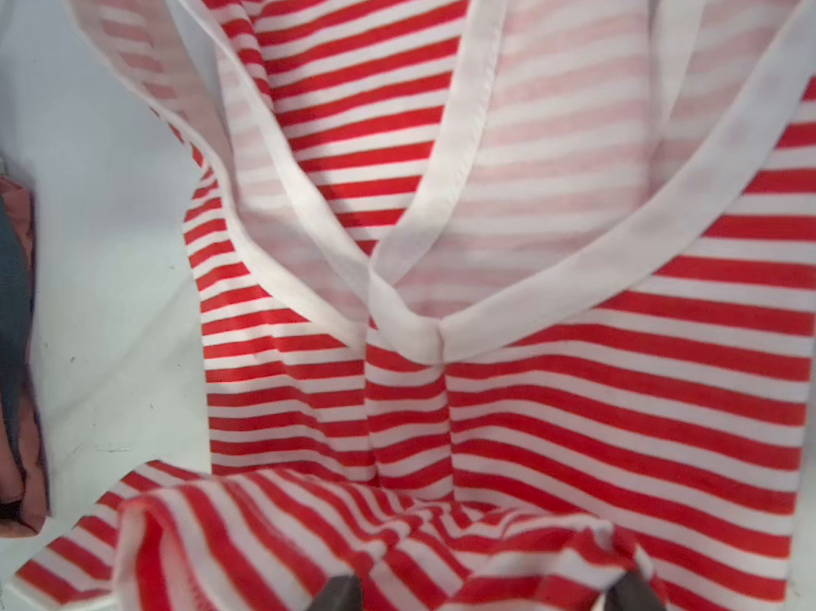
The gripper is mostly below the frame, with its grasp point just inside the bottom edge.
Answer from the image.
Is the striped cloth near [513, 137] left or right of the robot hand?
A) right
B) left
A

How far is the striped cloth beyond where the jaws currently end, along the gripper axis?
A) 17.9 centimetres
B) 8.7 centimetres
B

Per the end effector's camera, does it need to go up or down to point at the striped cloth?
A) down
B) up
B

